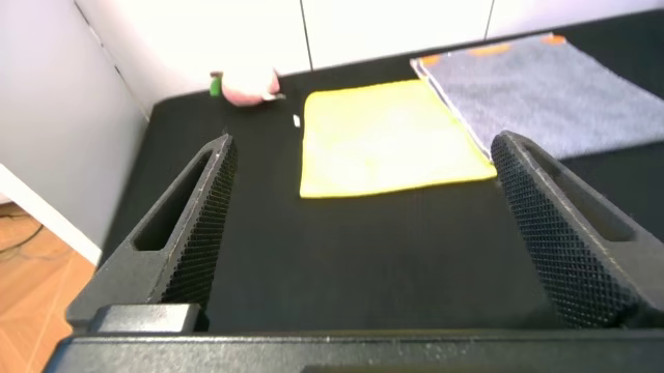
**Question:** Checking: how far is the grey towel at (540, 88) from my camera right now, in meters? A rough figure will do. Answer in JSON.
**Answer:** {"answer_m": 0.63}

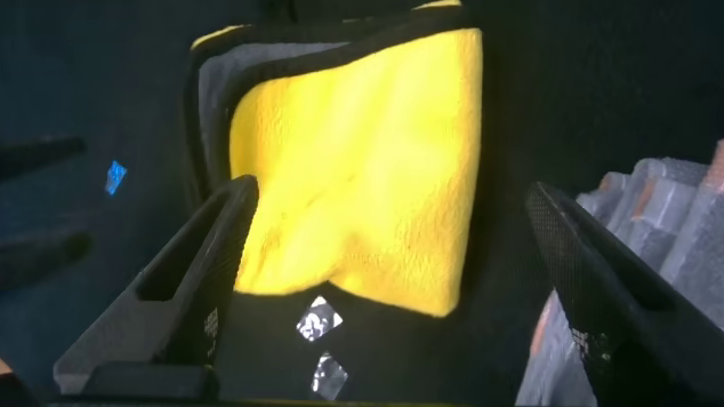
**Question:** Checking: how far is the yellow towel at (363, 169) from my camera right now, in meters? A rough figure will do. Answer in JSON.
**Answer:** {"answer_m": 0.19}

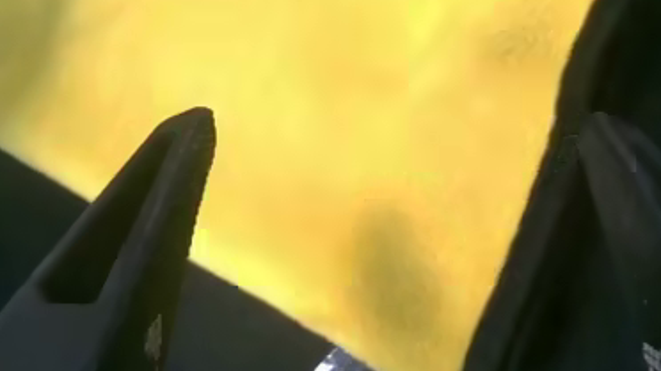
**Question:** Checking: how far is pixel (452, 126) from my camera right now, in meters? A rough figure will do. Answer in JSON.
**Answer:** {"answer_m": 0.17}

